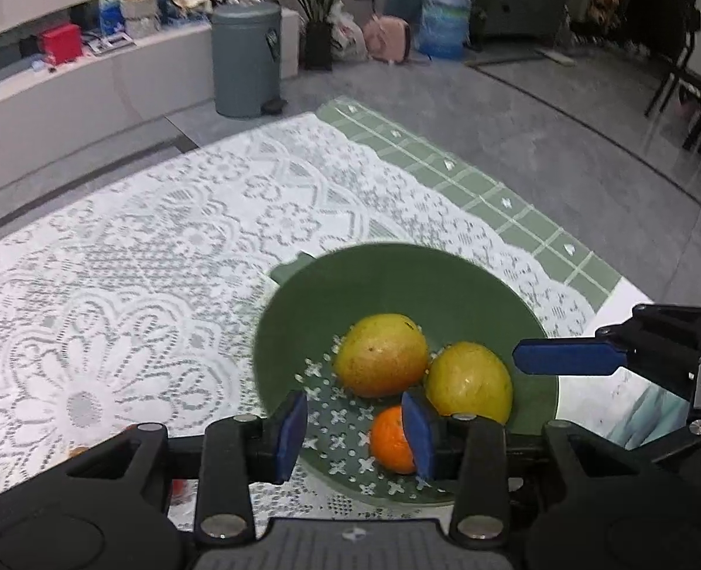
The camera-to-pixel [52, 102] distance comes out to 109.7 cm.
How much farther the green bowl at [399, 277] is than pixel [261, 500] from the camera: 7.3 cm.
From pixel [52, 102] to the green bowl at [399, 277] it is 140.3 cm.
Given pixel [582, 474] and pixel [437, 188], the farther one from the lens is pixel [437, 188].
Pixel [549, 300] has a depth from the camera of 41.6 cm.
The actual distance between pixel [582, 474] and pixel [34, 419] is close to 37.5 cm.
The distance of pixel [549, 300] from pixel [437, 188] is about 20.0 cm.
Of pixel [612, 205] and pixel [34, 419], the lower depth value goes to pixel [34, 419].
